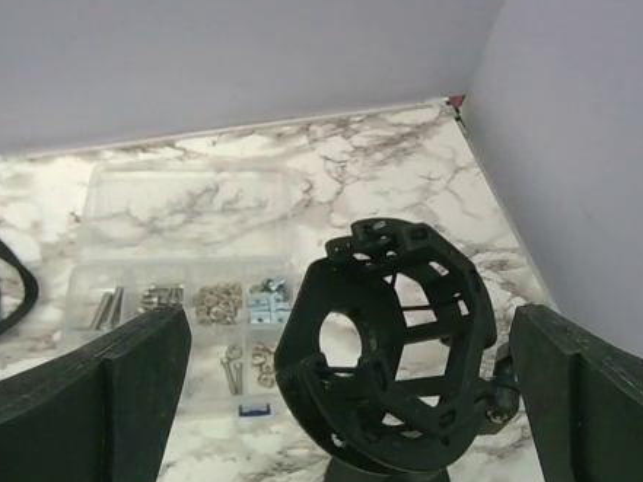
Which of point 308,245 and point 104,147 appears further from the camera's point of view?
point 104,147

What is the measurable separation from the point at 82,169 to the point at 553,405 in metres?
0.61

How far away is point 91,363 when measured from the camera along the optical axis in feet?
0.34

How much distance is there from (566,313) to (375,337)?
0.43 metres

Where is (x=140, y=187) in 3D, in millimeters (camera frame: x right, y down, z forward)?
(-191, -57, 628)

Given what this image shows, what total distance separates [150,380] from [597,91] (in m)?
0.54

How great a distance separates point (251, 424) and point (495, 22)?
1.718 feet

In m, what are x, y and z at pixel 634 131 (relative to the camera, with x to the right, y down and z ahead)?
(0.284, -0.099, 0.495)

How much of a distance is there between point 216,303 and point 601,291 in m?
0.39

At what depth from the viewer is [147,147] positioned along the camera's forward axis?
0.66 m

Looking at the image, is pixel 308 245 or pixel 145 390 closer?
pixel 145 390

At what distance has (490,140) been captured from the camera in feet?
2.37

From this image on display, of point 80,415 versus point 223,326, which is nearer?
point 80,415

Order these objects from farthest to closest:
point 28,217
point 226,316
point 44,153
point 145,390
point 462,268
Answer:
point 44,153 > point 28,217 > point 226,316 > point 462,268 > point 145,390

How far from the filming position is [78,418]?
9.6 cm

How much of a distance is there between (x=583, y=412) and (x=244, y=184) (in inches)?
22.41

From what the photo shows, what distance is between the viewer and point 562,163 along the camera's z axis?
1.967ft

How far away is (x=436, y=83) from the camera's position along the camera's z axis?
73.0cm

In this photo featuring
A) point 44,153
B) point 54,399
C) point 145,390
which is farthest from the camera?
point 44,153

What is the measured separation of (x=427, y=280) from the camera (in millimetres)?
271

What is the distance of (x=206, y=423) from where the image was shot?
0.51 metres

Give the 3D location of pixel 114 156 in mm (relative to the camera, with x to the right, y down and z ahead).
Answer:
(-225, -92, 647)

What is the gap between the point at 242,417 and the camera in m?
0.48
